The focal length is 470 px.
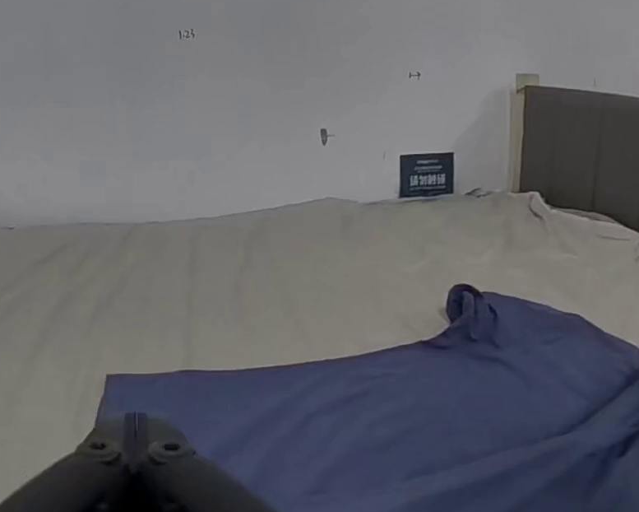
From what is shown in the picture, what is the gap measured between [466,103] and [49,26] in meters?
1.152

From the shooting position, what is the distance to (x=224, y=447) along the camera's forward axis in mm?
416

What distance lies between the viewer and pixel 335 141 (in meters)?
1.225

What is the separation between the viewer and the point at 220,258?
0.857 meters

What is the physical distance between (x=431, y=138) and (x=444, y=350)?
2.763ft

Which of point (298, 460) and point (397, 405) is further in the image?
point (397, 405)

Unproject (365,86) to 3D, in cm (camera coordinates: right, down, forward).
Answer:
(14.1, -43.3, 119.8)

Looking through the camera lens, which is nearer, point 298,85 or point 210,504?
point 210,504

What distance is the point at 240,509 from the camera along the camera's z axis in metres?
0.075

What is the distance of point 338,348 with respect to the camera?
23.51 inches

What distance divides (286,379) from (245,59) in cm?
85.0

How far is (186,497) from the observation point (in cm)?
7.6

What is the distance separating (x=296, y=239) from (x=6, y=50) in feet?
2.845

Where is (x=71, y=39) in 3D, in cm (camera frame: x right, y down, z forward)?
(-58.0, -54.2, 94.6)

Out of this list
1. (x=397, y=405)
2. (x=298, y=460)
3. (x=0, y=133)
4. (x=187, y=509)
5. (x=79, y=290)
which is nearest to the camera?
(x=187, y=509)

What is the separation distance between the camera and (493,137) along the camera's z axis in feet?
4.433

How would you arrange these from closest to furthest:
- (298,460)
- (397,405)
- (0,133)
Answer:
1. (298,460)
2. (397,405)
3. (0,133)

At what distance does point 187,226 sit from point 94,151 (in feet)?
1.089

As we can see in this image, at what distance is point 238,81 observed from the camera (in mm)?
1102

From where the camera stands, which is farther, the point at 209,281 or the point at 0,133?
the point at 0,133

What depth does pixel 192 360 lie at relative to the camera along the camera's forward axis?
542 millimetres

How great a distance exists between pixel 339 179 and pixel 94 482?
1.217 meters

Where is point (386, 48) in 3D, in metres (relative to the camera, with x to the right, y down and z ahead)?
(0.209, -0.529, 1.179)
